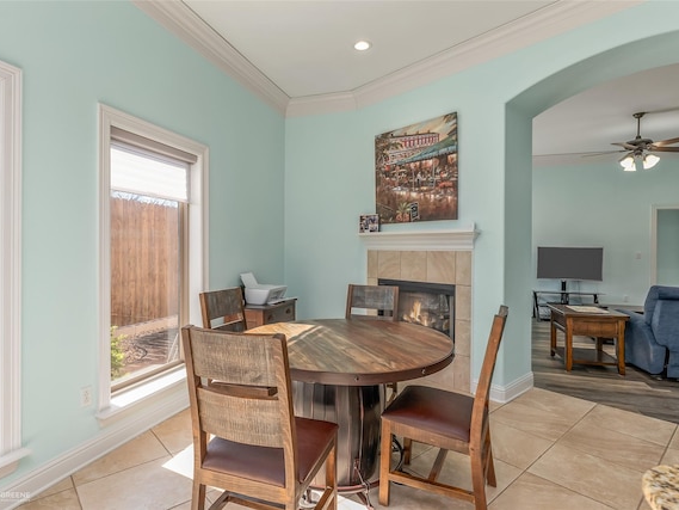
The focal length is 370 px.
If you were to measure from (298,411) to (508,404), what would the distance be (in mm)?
1935

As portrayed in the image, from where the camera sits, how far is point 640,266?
683 centimetres

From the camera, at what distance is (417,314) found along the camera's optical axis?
12.0 ft

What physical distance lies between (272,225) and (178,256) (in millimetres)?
1229

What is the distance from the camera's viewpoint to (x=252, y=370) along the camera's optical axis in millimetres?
1167

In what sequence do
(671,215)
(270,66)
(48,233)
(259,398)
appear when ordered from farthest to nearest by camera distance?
(671,215) > (270,66) > (48,233) > (259,398)

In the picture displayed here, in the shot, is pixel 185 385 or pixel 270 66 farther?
pixel 270 66

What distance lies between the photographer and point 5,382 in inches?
63.8

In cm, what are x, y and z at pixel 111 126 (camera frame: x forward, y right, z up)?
(216, -136, 77)

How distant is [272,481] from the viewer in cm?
122

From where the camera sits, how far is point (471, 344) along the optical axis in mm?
3185

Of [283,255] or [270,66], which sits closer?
[270,66]

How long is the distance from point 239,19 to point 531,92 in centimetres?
227

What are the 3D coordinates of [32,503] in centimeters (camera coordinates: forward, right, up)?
(168, -144, -116)

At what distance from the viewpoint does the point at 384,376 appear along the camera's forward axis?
58.7 inches

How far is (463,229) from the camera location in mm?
3141

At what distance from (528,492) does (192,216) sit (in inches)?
110

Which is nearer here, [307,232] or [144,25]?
[144,25]

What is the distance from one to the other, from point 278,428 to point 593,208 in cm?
775

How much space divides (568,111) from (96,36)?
4.94 metres

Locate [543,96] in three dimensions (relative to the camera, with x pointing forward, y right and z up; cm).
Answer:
(306, 164, 128)

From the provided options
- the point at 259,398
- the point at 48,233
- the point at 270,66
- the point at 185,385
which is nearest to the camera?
the point at 259,398

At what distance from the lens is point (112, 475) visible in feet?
6.28
